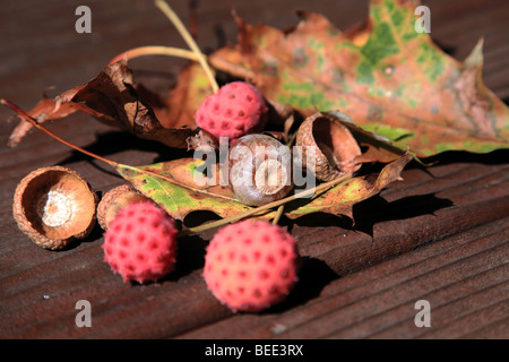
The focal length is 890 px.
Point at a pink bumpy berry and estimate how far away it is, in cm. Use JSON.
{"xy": [251, 265], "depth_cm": 16.8}
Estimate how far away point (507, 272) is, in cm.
17.7
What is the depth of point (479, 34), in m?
0.266
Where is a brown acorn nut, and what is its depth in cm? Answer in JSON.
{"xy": [54, 206], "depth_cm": 19.7}
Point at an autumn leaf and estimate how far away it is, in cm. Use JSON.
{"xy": [110, 108], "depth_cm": 20.5}
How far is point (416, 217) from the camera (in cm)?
19.1
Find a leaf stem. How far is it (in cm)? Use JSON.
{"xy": [269, 205], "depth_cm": 19.0}
